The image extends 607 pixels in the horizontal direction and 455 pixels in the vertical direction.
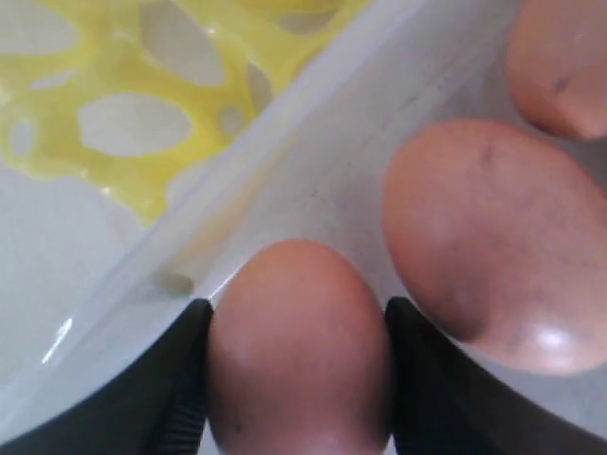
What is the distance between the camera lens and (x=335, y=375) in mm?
89

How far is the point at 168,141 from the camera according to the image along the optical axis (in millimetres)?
145

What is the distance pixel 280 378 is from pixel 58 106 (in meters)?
0.088

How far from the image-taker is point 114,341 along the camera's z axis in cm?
15.1

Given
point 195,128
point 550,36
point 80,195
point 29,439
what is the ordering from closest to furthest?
point 29,439, point 550,36, point 195,128, point 80,195

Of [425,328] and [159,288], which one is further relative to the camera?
[159,288]

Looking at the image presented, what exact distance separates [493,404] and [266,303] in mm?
44

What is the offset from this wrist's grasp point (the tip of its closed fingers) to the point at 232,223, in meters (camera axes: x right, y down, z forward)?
(-0.020, -0.027, 0.022)

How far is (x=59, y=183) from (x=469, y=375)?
145mm

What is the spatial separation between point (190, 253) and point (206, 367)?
4.9 cm

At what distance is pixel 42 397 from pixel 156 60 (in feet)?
0.399

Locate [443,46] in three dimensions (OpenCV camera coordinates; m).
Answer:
(0.039, -0.044, 0.129)

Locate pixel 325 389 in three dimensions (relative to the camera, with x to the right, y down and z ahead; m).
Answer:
(0.004, 0.034, 0.088)

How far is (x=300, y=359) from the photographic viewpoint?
0.090 m

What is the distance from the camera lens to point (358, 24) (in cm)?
13.0

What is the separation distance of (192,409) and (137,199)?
5.3cm

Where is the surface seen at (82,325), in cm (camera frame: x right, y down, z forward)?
(-7.4, 3.9, 15.8)

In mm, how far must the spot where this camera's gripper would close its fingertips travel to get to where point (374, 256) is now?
30

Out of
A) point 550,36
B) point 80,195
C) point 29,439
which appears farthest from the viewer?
point 80,195

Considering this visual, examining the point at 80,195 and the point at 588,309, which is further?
the point at 80,195

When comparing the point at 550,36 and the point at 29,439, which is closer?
the point at 29,439

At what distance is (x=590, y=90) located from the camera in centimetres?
8.6

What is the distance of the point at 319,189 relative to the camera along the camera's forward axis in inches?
5.35

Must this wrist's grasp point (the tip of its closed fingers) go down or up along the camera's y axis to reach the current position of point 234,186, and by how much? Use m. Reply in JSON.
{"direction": "up", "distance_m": 0.038}

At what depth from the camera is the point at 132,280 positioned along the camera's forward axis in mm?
149

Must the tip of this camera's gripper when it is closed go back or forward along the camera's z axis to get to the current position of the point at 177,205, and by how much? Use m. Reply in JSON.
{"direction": "forward", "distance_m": 0.021}

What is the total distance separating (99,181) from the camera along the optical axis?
11.7cm
